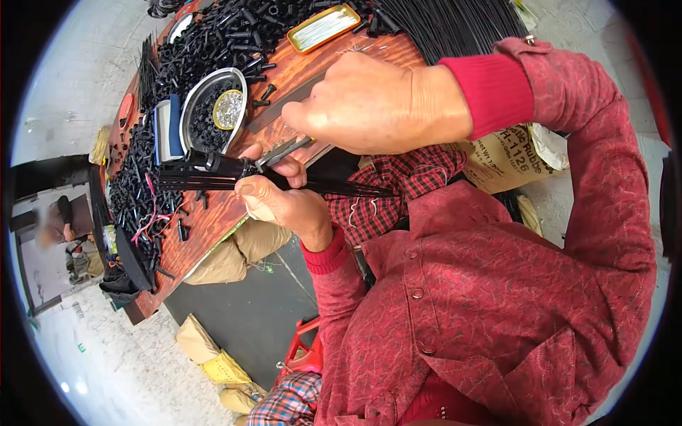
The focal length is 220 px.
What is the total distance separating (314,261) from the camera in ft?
0.913

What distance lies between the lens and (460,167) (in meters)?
0.477

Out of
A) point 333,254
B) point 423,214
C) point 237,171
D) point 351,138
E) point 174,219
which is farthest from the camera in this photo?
point 174,219

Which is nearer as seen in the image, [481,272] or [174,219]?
[481,272]

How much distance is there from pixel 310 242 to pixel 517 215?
1228 millimetres

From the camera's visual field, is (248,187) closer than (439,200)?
Yes

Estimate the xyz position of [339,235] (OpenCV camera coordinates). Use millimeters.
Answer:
(-7, 39, 296)

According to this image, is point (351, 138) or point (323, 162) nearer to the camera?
point (351, 138)

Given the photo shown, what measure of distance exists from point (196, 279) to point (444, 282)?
1054 mm

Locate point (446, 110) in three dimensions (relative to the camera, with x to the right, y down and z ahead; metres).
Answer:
(0.064, -0.060, 0.116)

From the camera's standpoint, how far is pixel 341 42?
1.126ft

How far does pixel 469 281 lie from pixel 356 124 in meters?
0.165

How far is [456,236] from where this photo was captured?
0.246 m

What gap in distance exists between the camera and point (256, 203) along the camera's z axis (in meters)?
0.215

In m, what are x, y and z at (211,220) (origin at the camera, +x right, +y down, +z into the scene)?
(-0.332, 0.033, 0.470)

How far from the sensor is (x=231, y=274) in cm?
97.9

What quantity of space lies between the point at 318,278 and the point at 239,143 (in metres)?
0.323

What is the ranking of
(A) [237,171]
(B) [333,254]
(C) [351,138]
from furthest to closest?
(B) [333,254] > (A) [237,171] > (C) [351,138]

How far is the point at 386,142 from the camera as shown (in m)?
0.142

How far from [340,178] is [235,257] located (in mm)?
636

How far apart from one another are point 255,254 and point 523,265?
1.151 meters

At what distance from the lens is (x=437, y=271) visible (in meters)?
0.212

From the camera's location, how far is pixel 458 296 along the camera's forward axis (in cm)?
17.8
